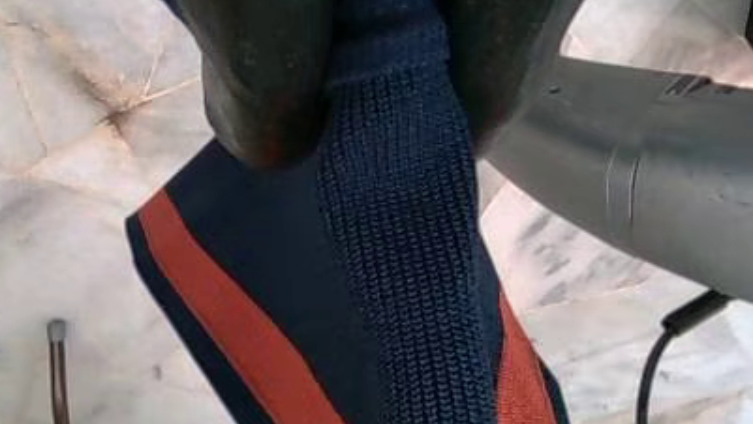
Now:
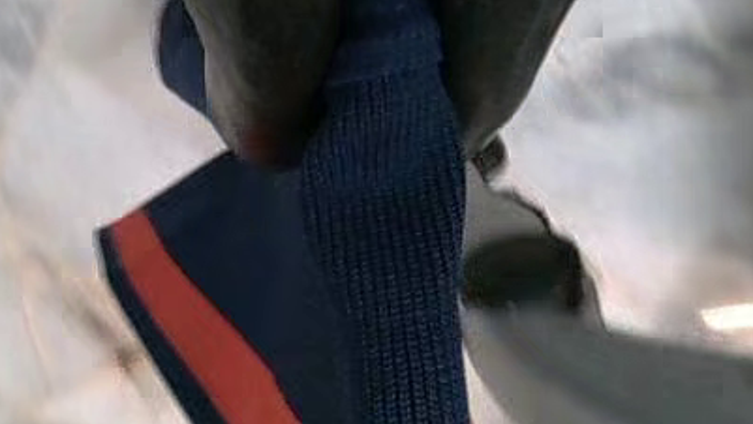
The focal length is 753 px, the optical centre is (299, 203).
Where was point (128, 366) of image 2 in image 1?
[119, 124]
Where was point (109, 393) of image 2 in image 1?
[102, 150]
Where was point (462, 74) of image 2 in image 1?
on the gripper
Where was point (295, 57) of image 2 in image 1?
on the gripper
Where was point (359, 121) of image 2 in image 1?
on the gripper
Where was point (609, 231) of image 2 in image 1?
out of view
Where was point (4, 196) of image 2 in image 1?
out of view
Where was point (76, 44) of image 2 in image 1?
out of view
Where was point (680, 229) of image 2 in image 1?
out of view
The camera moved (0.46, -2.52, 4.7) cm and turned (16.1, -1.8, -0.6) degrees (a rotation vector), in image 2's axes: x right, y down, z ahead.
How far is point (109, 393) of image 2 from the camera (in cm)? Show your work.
Match in image 1: (102, 150)
Lens distortion: small
With the camera's turn undone = (102, 150) rotated by (-16.1, 1.8, 0.6) degrees = (123, 362)
Disparity in y = 362 − 393 = -31 px
Pixels from centre = 362 − 203 = 159 px
Depth = (focal length × move down − pixels from centre × move ahead) ÷ disparity = (753 × (-2.52) − 159 × 4.7) ÷ (-31) = (-1897.56 − 747.3) ÷ (-31) = -2644.86 ÷ (-31) = 85.3 cm
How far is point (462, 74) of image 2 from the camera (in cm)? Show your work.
Match in image 1: it moves with the camera, so can't triangulate
Depth ≈ 7.5 cm
